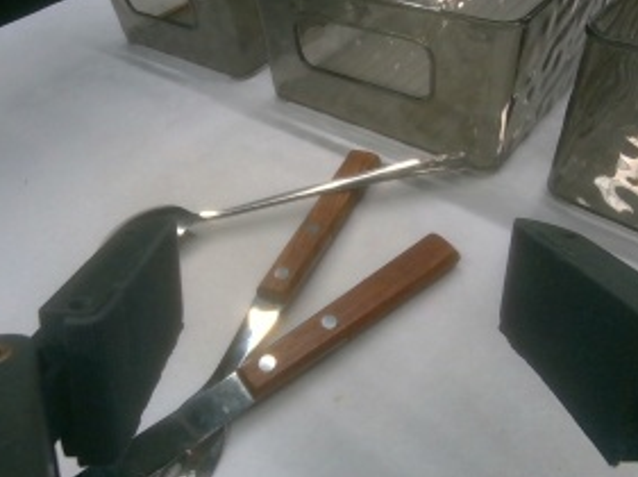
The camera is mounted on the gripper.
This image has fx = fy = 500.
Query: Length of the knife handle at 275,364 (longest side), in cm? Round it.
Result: 10 centimeters
